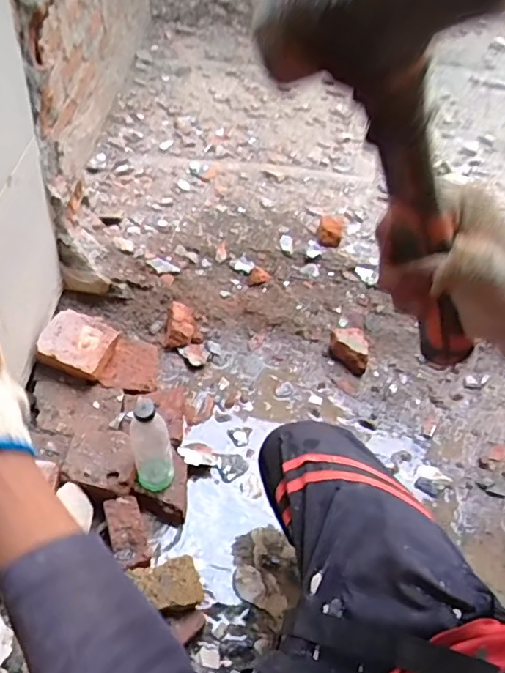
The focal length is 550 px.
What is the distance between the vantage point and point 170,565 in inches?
28.58

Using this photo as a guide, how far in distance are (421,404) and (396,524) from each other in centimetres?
49.1

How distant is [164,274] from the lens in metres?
1.145

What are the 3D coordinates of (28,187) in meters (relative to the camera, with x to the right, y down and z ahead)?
(-0.345, -0.229, 0.836)

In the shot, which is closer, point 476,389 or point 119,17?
point 476,389

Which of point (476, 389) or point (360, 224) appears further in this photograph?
point (360, 224)

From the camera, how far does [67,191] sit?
3.222 feet

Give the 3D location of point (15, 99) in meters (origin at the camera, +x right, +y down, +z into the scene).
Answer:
(-0.333, -0.329, 0.769)

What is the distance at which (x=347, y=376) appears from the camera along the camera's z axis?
1.083m

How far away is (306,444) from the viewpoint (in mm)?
706

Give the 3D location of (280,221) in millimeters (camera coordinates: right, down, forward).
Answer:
(61, -264, 1318)

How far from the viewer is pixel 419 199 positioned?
328 mm

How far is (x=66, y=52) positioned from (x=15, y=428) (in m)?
1.122

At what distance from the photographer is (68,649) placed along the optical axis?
0.267 metres

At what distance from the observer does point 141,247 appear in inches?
45.59

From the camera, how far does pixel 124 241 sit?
1.158m

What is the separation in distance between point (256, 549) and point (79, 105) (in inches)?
43.06

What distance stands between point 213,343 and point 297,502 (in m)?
0.494

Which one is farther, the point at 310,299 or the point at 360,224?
the point at 360,224

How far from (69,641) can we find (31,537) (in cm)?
6.1

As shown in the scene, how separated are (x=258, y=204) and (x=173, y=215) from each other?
0.214 meters

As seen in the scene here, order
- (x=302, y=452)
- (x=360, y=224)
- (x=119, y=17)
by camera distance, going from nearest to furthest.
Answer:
(x=302, y=452), (x=360, y=224), (x=119, y=17)

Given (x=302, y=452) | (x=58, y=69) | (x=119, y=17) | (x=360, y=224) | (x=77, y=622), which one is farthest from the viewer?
(x=119, y=17)
